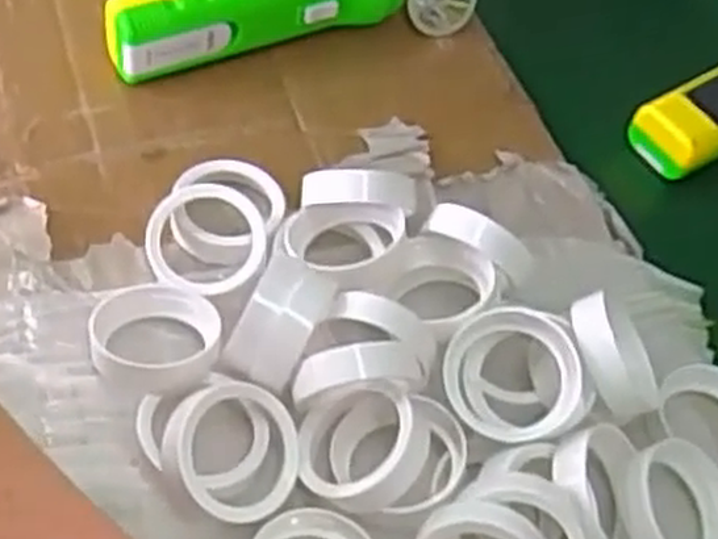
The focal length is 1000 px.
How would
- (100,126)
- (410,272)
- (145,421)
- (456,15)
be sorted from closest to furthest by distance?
1. (145,421)
2. (410,272)
3. (100,126)
4. (456,15)

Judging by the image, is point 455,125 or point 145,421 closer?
point 145,421

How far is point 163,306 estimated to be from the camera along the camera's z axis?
16.59 inches

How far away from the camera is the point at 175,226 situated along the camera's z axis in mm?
448

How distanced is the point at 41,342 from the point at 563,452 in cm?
21.6

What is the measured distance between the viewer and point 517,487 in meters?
0.364

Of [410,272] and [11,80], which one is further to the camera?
[11,80]

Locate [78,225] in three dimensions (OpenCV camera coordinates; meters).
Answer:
(-0.128, -0.020, 0.447)

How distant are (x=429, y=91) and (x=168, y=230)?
0.169 meters

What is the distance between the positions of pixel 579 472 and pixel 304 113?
0.760ft

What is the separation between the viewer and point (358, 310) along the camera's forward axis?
1.277 feet

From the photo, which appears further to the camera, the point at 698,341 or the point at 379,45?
the point at 379,45

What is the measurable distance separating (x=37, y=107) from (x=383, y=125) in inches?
6.84

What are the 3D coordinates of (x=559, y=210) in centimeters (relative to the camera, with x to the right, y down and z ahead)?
(9.8, -2.9, 49.7)

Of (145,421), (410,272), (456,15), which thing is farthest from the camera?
(456,15)

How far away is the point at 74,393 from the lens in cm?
39.6

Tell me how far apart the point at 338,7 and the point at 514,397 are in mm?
227

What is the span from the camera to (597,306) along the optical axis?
408 mm

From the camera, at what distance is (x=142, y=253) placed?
17.53 inches

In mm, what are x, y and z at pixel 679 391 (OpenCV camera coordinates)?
(137, 52, 438)

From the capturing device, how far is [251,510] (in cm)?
37.2

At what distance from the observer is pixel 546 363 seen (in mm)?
422
